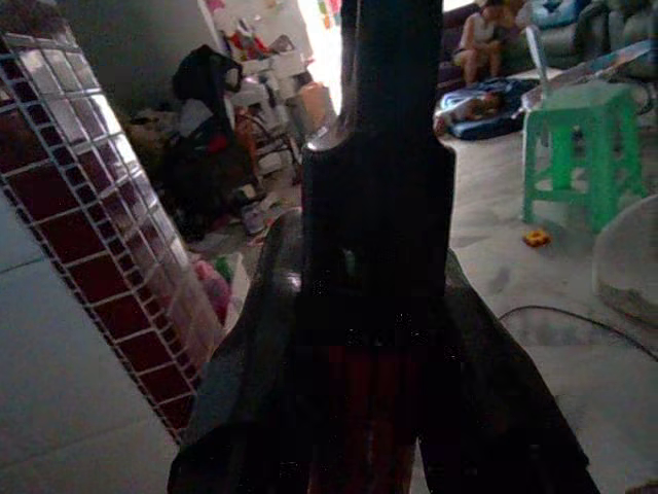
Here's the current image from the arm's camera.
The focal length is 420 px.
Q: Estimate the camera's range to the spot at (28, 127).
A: 14.6in
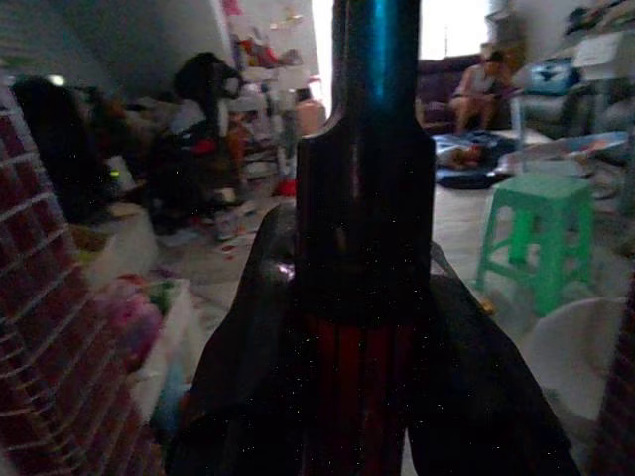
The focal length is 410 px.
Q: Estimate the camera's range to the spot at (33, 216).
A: 18.8in
